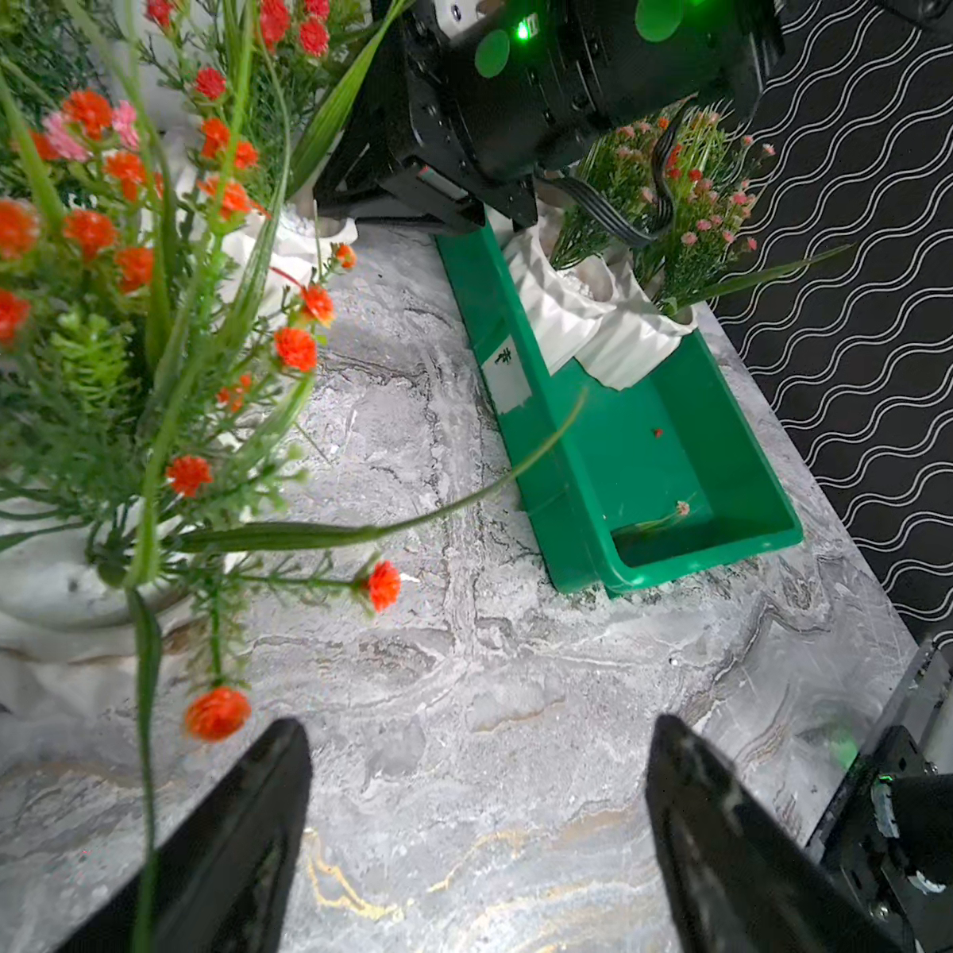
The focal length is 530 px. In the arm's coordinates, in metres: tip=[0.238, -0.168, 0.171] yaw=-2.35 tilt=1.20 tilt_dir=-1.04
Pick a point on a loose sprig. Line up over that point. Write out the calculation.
Loose sprig: pixel (668, 516)
Where the gripper would land: (251, 825)
Error right in the image ≈ 0.281 m
Error up in the image ≈ 0.212 m
Image right, in the arm's axes = (cos(yaw), sin(yaw)) = (cos(-2.35), sin(-2.35)) = (-0.703, -0.711)
Image up, in the arm's axes = (-sin(yaw), cos(yaw)) = (0.711, -0.703)
Move = error right * image right + error up * image up = 0.281 * (-0.703, -0.711) + 0.212 * (0.711, -0.703) = (-0.047, -0.349) m
Goal = tip + move = (0.238, -0.168) + (-0.047, -0.349) = (0.191, -0.517) m
Length of the move = sqrt((-0.047)^2 + (-0.349)^2) = 0.352 m
Lined up before the move (within 0.02 m)? 0.352 >= 0.02, so no
